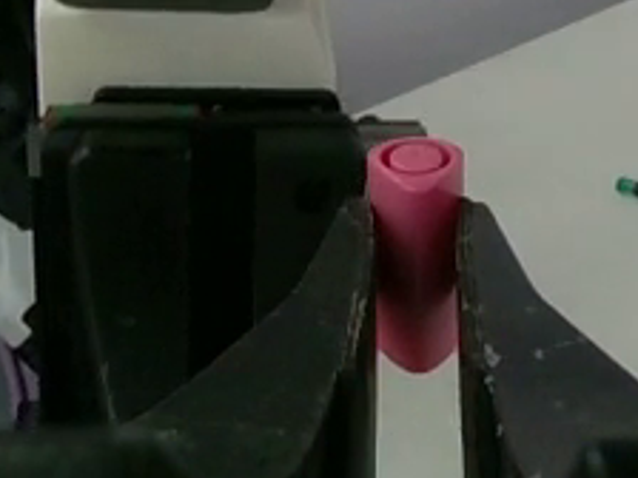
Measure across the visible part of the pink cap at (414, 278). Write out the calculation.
Physical size ≈ 3.2 cm
Edges: (414, 137), (414, 371)
Size in the image = 371 - 137 = 234 px
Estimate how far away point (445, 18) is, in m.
0.865
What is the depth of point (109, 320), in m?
0.200
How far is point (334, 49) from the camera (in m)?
0.854
